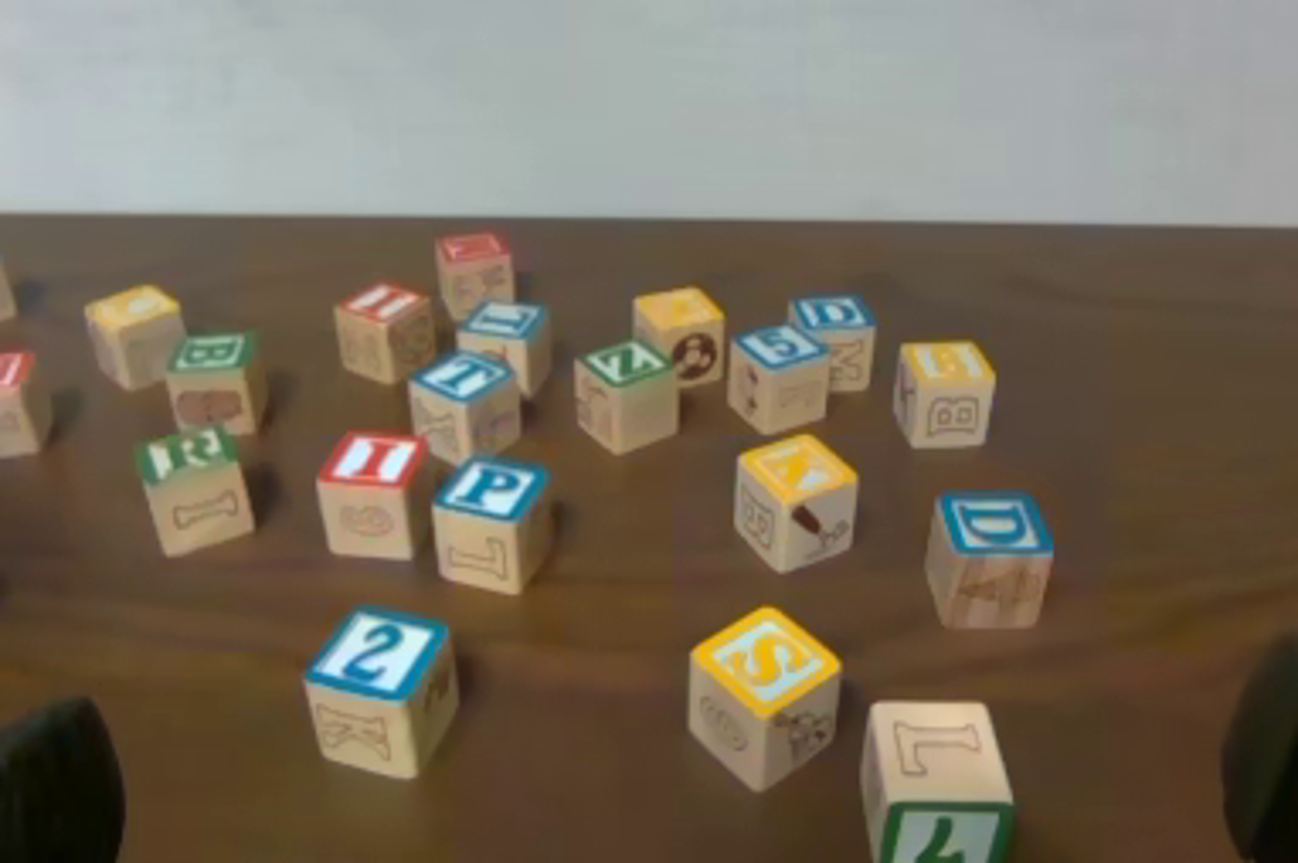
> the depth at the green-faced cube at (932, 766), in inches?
10.2
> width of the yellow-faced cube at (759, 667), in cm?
4.0
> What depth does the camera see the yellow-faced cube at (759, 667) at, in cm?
28.2
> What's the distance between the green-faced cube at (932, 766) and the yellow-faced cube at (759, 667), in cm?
4.8
